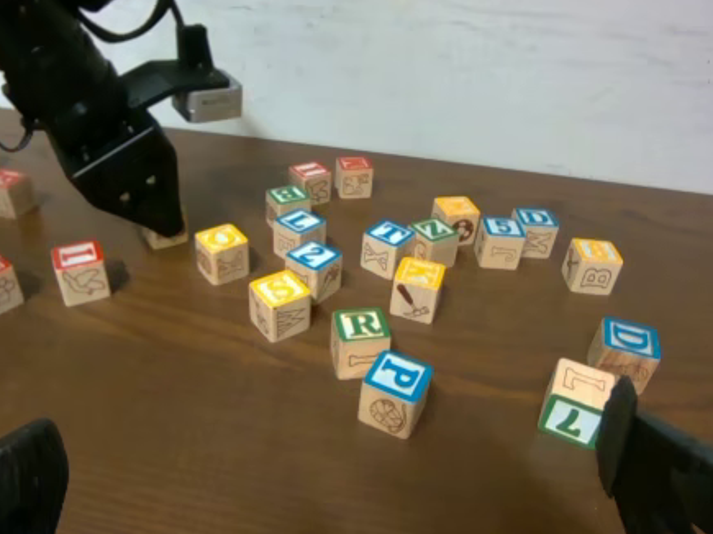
| distance from camera to the cube at (392, 398) | 27.2 cm |
| left/right shift for the cube at (392, 398) | right 3.2 cm |
